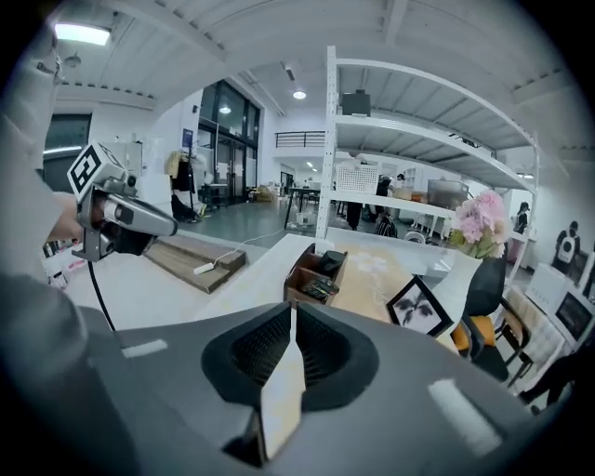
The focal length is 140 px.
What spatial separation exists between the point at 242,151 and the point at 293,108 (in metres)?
2.999

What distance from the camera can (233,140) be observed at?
4.105m

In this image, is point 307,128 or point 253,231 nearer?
point 253,231

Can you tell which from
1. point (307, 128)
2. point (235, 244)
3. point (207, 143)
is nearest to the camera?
point (235, 244)

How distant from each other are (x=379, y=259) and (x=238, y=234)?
199.7 cm

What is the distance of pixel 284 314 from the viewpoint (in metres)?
0.094

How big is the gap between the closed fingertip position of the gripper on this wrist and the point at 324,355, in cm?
5.0

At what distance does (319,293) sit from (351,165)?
3.272 feet

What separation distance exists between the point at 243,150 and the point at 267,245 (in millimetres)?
4555

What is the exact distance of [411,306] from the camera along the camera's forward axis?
241 millimetres

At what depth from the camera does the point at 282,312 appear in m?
0.091

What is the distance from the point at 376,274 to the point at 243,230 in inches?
87.44

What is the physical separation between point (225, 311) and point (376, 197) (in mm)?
815

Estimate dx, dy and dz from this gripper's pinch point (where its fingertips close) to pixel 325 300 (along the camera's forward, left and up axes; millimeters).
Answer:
(156, -70, -82)

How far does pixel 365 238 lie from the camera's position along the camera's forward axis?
113.1 cm

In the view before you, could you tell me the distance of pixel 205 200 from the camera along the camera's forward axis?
340.2cm

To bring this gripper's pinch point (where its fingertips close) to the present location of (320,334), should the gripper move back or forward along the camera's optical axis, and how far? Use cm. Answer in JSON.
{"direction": "back", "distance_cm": 3.0}

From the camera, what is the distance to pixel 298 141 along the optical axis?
5.381 meters

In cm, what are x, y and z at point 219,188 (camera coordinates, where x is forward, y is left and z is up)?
(389.0, 226.0, 136.2)

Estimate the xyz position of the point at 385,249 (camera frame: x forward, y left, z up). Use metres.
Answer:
(0.685, -0.493, -0.090)

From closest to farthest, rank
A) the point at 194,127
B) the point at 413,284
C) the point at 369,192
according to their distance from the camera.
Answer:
the point at 413,284 < the point at 369,192 < the point at 194,127

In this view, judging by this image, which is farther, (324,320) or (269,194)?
(269,194)

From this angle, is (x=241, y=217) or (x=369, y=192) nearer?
(x=369, y=192)

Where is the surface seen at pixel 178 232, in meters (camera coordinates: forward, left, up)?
(2.169, 2.143, 0.003)

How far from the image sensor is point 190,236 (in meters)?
2.071

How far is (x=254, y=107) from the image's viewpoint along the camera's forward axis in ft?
14.534

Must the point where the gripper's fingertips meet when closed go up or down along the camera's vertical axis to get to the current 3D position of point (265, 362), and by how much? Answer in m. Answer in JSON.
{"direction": "down", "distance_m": 0.032}
